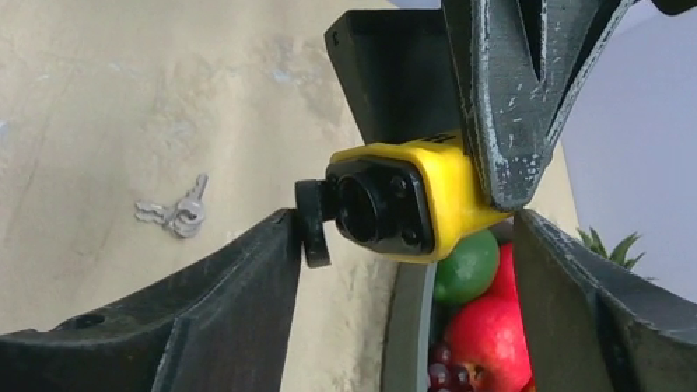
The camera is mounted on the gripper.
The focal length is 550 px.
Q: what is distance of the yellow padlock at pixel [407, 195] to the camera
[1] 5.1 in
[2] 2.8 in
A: [1] 5.1 in
